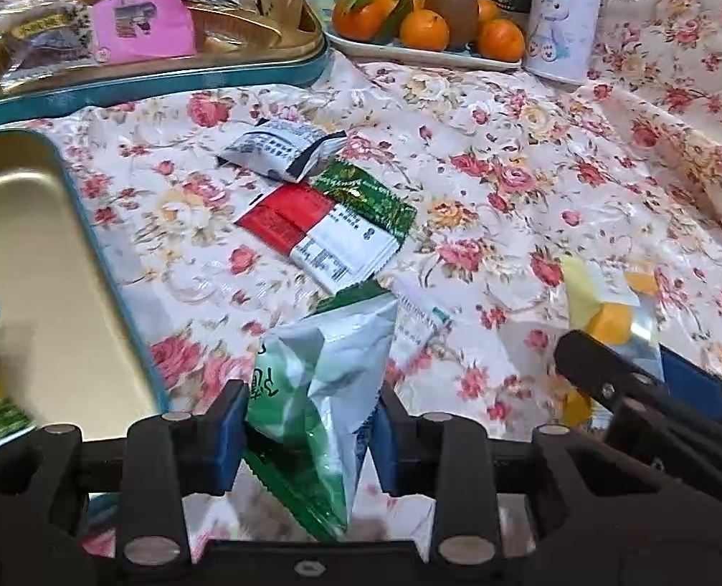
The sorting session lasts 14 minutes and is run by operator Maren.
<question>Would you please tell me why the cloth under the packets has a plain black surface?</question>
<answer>The cloth isn't plain black; it is pale with a pattern of flowers.</answer>
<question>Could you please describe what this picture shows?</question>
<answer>A black gripper holds a small wrapped packet above a floral cloth, with more packets, gold-coloured trays and a dish of orange fruit around it.</answer>
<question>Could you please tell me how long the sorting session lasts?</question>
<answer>14 minutes.</answer>
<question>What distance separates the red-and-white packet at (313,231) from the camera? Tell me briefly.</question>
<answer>Roughly 27.1 centimeters.</answer>
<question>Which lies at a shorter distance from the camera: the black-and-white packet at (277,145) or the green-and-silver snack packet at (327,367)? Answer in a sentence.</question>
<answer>It looks like the green-and-silver snack packet is nearer.</answer>
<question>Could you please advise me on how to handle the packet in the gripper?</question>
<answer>Grip it gently so that the wrapper doesn't burst and the contents aren't crushed.</answer>
